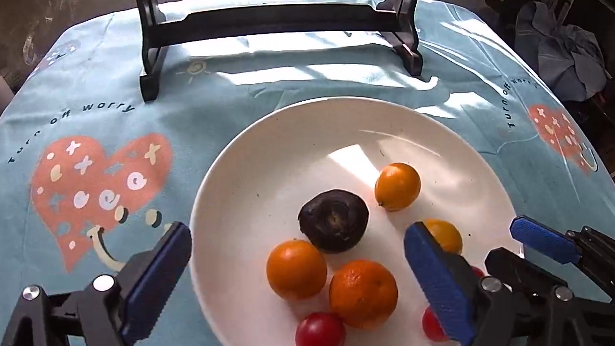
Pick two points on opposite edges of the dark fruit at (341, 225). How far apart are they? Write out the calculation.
Actual span: about 4.5 cm
Opposite edges: (313, 197), (358, 242)
Span in pixels = sqrt((358 - 313)^2 + (242 - 197)^2) = 64 px
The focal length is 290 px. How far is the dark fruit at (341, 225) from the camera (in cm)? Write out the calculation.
Depth = focal length * actual span / span in pixels = 290 * 4.5 / 64 = 20.4 cm
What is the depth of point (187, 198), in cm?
22.1
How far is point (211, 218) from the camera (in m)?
0.19
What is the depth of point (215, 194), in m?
0.20
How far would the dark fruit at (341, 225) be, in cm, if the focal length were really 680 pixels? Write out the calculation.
Depth = focal length * actual span / span in pixels = 680 * 4.5 / 64 = 47.8 cm
